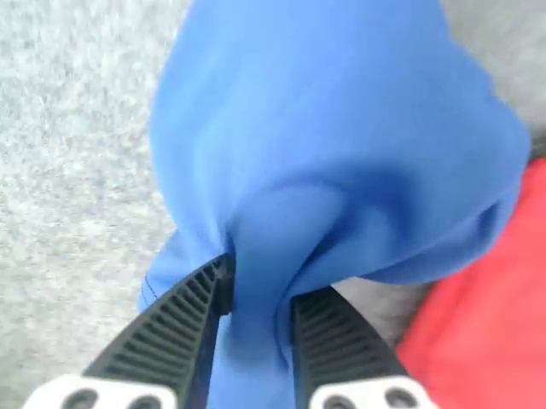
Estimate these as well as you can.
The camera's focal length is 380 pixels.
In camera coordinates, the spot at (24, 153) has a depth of 10 in.
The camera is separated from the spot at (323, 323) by 4 in.
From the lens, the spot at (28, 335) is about 10 in away.
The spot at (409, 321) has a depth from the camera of 11 in.
